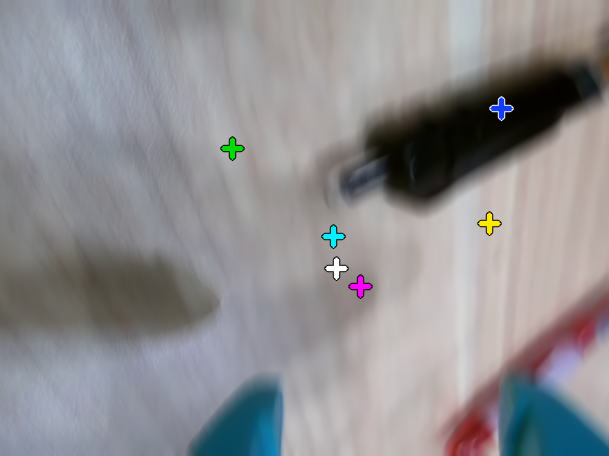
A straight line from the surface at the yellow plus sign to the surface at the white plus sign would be 67 millimeters long.
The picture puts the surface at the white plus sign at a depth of 142 millimeters.
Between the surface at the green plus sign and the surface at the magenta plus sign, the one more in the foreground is the surface at the green plus sign.
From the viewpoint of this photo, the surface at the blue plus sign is 135 millimeters away.
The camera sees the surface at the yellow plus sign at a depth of 173 millimeters.
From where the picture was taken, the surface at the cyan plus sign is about 137 millimeters away.
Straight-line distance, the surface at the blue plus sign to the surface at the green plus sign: 76 millimeters.
